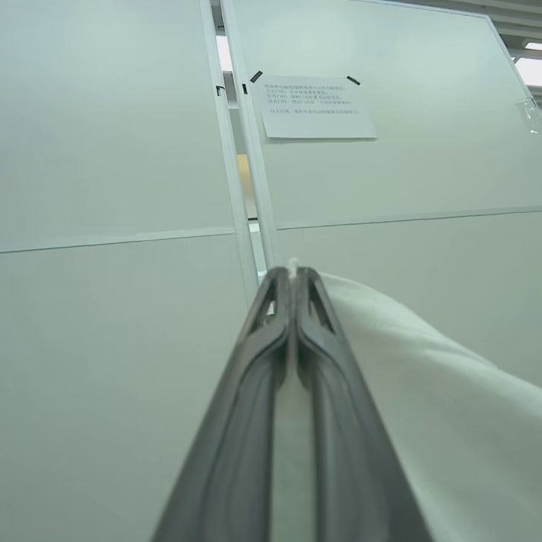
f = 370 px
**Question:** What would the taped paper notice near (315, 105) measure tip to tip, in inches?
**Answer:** approx. 9.8 in

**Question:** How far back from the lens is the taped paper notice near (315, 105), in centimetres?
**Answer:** approx. 79.0 cm

